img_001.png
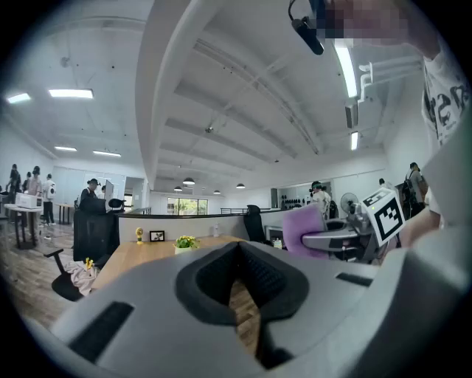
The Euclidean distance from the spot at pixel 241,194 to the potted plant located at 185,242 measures 18.2 ft.
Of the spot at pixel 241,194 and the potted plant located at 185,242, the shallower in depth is the potted plant located at 185,242.
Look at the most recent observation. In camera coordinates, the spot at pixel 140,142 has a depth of 4.9 ft.
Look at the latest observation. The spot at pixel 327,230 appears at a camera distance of 0.6 ft.
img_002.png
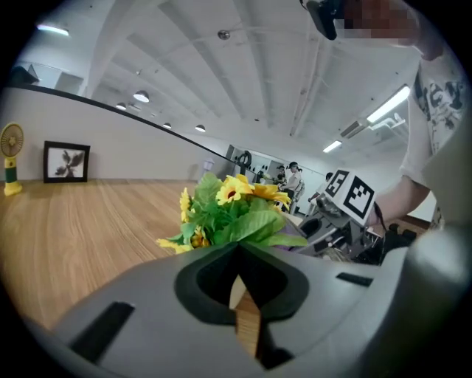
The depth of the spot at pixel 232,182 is 0.4 ft.
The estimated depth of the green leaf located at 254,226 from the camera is 0.4 ft.
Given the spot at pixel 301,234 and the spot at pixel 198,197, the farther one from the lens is the spot at pixel 301,234.
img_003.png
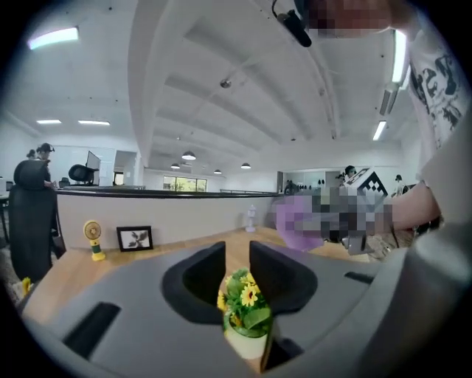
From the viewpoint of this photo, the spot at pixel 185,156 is 12.3 ft away.
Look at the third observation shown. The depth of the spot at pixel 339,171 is 13.4 ft.
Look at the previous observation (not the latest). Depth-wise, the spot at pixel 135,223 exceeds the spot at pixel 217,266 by 0.3 ft.
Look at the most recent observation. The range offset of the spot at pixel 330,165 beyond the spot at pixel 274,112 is 3.0 ft.
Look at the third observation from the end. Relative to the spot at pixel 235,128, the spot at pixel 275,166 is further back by 8.0 ft.
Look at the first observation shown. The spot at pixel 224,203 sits 19.6 ft from the camera.
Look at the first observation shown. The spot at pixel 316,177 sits 15.3 ft from the camera.
